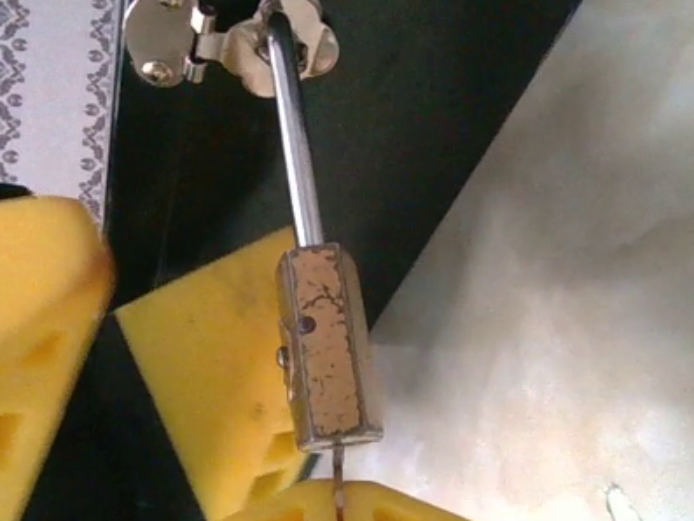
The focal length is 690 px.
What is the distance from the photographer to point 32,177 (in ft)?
2.338

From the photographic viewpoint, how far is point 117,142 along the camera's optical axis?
0.137 meters

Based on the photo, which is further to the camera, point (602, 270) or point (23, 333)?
point (602, 270)

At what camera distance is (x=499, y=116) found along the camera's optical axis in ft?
0.517

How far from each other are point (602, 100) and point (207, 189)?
8.6cm

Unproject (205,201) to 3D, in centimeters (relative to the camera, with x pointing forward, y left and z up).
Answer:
(16.0, 3.3, 1.4)

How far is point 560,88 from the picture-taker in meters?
0.140

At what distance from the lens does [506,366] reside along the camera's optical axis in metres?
0.154

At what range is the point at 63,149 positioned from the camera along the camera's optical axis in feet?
2.379

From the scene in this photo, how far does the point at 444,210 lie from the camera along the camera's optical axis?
0.596ft

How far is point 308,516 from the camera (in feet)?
0.262

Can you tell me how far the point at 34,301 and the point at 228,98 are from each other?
2.68 inches

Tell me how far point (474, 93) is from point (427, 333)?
0.069 meters

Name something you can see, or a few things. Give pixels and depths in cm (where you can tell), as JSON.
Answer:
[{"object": "padlock", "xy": [329, 347], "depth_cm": 8.8}, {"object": "key", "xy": [341, 469]}]

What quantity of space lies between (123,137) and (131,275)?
1.81 inches

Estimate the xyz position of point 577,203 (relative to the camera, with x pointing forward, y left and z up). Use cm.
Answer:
(13.4, -4.5, 1.1)

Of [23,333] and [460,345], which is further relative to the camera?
[460,345]

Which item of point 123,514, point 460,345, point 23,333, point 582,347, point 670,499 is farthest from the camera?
point 460,345
